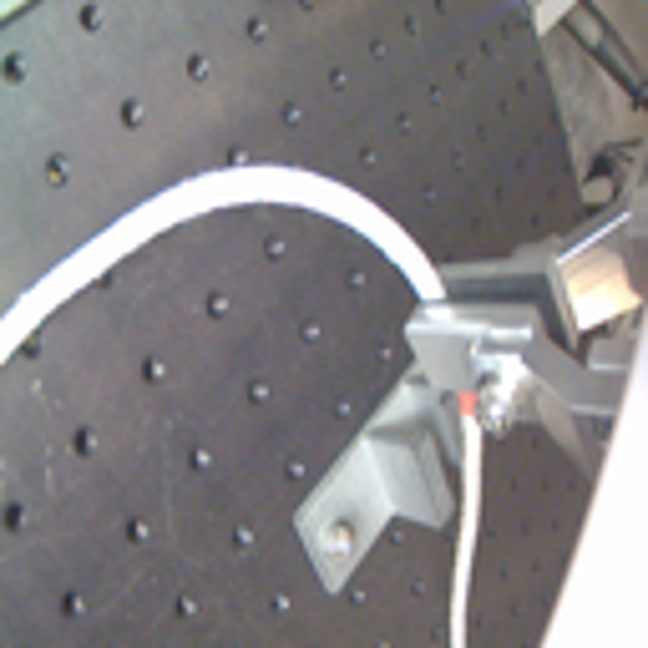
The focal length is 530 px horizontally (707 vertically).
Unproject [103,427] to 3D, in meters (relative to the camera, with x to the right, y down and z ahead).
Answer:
(-0.059, 0.022, 0.137)

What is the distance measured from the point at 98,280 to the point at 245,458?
0.062 m

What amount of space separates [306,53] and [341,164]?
3.3cm

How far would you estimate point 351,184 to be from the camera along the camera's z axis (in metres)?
0.192

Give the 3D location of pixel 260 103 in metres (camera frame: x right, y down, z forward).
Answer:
(-0.019, -0.054, 0.168)

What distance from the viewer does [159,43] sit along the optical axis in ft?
0.480

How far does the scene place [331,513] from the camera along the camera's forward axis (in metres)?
0.182

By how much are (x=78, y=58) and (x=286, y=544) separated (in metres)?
0.132

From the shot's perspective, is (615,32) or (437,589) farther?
(615,32)

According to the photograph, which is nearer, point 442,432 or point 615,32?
point 442,432

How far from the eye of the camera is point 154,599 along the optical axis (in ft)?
0.476

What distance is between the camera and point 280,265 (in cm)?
17.3

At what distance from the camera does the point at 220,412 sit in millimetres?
160

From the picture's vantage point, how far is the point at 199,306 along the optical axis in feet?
0.510

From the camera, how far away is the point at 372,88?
19.9 centimetres

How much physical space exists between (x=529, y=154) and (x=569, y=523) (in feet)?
0.569

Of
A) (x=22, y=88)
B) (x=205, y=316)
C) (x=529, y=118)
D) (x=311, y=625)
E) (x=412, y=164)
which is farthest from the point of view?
(x=529, y=118)

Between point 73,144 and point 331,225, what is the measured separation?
9.0 cm

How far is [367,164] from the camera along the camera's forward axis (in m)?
0.201

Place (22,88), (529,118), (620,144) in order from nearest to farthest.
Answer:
1. (22,88)
2. (529,118)
3. (620,144)

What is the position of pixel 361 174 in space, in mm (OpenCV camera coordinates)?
(16, -42, 195)

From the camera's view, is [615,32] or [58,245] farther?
[615,32]

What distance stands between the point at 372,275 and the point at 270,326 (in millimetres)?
46
